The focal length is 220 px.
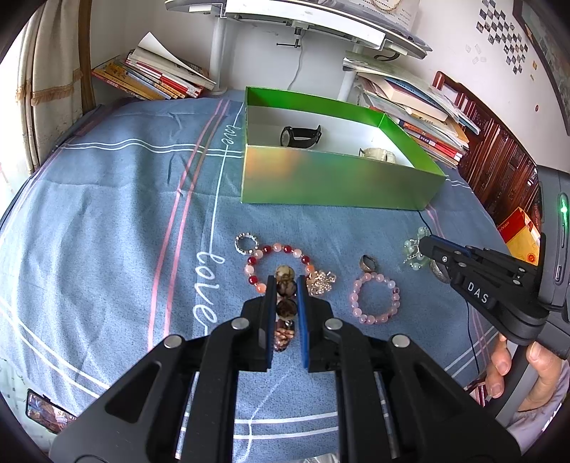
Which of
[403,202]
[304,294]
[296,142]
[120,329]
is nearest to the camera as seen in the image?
[304,294]

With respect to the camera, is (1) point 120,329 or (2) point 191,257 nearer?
(1) point 120,329

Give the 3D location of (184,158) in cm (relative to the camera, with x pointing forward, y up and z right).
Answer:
(27.0, 9.4, -13.8)

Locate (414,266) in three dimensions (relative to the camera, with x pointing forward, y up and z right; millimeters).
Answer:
(218, -47, 150)

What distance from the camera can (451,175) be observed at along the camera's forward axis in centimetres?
43.0

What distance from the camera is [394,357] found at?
0.053m

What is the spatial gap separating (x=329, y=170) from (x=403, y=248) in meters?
0.134

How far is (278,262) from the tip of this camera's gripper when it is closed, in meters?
0.069

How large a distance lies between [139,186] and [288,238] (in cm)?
18.7

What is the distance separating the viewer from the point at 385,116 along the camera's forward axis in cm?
36.3

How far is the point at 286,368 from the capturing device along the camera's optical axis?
13.9cm

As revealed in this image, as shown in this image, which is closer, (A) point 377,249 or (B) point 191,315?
(B) point 191,315

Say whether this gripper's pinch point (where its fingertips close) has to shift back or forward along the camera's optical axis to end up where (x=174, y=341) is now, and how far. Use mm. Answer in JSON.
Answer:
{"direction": "back", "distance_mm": 70}

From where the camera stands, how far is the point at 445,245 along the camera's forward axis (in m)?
0.156

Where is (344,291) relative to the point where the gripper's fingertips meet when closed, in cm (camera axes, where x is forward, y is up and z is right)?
(6.1, -2.6, 5.6)

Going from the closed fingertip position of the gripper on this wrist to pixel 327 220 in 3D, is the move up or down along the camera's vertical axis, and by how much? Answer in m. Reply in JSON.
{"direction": "up", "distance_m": 0.041}

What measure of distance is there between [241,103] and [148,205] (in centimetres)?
32.5

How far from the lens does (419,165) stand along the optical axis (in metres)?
0.299

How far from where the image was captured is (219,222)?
0.702ft

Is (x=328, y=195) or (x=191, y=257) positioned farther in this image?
(x=328, y=195)

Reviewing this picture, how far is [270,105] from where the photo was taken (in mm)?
335

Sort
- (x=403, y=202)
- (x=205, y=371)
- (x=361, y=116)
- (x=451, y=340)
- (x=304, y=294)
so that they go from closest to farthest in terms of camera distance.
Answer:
1. (x=205, y=371)
2. (x=304, y=294)
3. (x=451, y=340)
4. (x=403, y=202)
5. (x=361, y=116)

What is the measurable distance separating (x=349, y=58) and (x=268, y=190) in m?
0.342

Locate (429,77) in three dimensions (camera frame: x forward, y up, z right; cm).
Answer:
(48.7, 50.1, 49.0)

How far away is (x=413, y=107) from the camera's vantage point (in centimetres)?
34.9

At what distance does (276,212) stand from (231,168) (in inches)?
3.66

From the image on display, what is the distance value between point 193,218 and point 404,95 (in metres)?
0.431
